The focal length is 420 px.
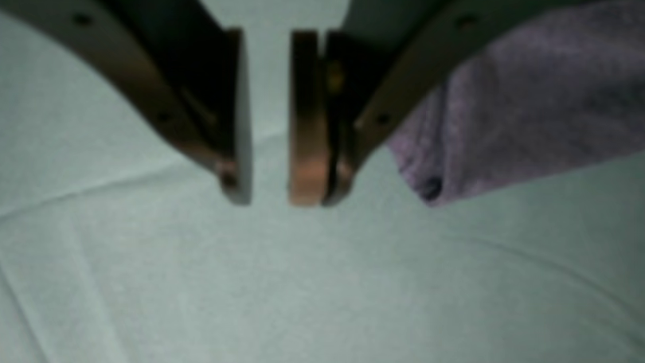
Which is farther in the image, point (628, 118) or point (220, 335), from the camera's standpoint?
point (220, 335)

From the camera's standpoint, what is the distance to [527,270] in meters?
0.265

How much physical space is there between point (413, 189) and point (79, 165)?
193 mm

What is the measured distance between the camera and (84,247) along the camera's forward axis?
25.8 centimetres

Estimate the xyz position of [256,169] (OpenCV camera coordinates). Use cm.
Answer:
(-3.8, -0.6, 24.3)

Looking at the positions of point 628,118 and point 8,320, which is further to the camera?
point 8,320

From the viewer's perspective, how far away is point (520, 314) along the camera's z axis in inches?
10.81

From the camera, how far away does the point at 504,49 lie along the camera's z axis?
211 millimetres

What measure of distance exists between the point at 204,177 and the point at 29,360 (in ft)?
0.611

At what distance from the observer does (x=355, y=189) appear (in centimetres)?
24.8

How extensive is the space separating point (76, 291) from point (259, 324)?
120mm

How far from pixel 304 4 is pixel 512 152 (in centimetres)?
12.7

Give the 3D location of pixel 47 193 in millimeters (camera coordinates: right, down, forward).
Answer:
(-167, 8, 245)

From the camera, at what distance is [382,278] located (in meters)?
0.267

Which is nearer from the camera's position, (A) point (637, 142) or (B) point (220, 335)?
(A) point (637, 142)

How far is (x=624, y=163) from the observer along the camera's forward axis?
24.3cm

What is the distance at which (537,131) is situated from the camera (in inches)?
8.76

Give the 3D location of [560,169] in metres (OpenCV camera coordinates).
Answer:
(0.115, -0.007, 0.225)

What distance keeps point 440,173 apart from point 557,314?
115 mm

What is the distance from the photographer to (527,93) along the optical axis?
219 mm

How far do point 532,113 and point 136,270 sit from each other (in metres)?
0.241
